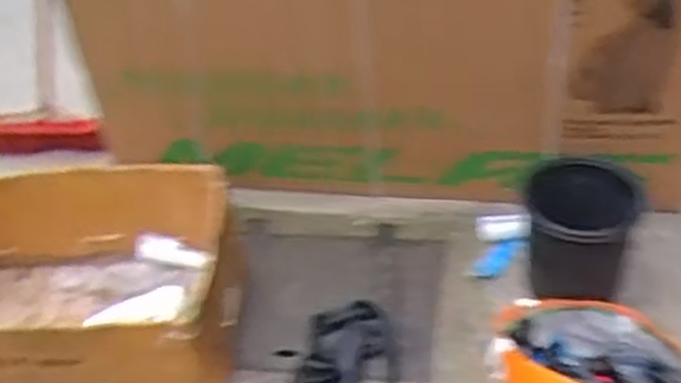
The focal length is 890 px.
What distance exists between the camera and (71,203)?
6.017 feet

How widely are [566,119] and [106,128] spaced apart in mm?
1108

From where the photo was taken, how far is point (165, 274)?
1907 mm

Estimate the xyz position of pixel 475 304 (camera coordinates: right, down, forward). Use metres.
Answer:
(0.281, 0.235, 1.870)

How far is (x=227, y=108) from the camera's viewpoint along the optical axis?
2.10 metres

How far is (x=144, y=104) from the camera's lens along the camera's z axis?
2.13 metres

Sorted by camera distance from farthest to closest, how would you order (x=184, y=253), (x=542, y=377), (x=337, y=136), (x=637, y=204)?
(x=337, y=136) → (x=184, y=253) → (x=637, y=204) → (x=542, y=377)

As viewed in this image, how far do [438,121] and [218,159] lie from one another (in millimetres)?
516

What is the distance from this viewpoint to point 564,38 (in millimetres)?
1716

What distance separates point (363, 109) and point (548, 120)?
41.4 cm

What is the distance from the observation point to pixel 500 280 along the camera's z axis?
191.6 cm

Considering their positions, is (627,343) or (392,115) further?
(392,115)

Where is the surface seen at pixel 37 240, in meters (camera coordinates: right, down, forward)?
(-0.649, 0.104, 1.882)

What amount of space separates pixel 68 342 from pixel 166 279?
14.95 inches

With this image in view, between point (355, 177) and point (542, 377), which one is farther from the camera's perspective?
point (355, 177)

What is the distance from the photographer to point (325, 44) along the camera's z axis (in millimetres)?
1928

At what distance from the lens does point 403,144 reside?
206.0 centimetres

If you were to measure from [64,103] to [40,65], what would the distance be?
0.12 metres

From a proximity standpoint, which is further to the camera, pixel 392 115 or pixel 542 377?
pixel 392 115

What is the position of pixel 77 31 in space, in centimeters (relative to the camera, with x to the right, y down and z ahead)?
(-59.0, -36.0, 198.5)

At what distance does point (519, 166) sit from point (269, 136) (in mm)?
605

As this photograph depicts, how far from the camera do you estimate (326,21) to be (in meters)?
1.89

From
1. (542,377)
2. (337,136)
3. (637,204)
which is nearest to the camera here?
(542,377)
